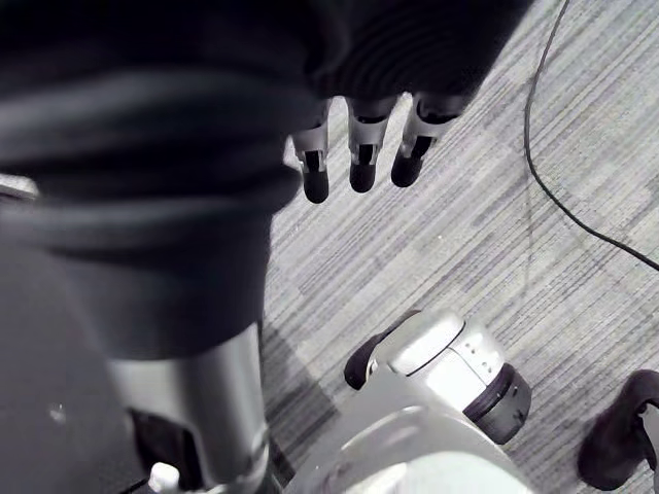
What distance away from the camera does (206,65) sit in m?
0.040

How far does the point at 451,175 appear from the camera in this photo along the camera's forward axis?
22.39 inches

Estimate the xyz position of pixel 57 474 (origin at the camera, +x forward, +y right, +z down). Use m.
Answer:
(0.202, -0.178, 0.146)

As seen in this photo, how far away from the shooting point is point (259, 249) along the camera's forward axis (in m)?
0.064

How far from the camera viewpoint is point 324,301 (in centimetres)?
61.7

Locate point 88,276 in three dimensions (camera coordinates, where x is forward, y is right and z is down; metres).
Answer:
(0.051, -0.039, 0.003)

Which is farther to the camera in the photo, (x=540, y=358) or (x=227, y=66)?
(x=540, y=358)

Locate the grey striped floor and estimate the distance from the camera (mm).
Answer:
(462, 236), 550 mm

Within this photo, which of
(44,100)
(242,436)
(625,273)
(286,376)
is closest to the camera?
(44,100)

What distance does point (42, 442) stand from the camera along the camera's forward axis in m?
0.210

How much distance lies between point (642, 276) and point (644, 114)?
0.856 ft

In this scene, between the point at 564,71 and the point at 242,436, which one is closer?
the point at 242,436

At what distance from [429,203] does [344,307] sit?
25.4 centimetres

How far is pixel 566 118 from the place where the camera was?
0.518 m

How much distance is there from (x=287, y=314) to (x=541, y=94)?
0.616 metres

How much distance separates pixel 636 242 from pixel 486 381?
43.3 cm

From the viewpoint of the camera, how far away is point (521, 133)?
53.9 cm

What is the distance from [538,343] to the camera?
0.497 meters
